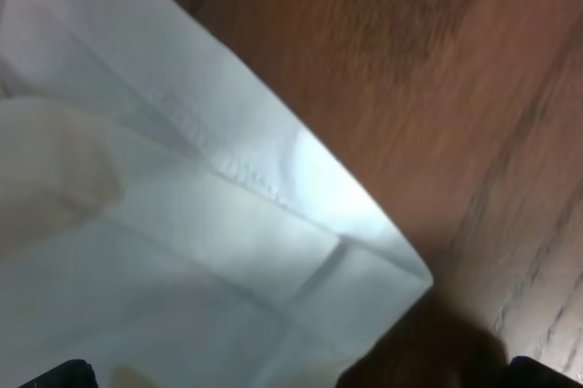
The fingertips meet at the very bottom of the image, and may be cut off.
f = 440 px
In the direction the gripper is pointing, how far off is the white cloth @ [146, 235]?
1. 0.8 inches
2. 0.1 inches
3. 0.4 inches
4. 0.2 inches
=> 1. 0.8 inches
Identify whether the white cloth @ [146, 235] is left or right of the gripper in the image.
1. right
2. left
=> 2. left
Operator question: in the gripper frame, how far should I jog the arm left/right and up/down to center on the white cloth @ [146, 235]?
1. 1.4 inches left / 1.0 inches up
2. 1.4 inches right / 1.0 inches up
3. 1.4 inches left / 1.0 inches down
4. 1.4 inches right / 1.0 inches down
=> 1. 1.4 inches left / 1.0 inches up
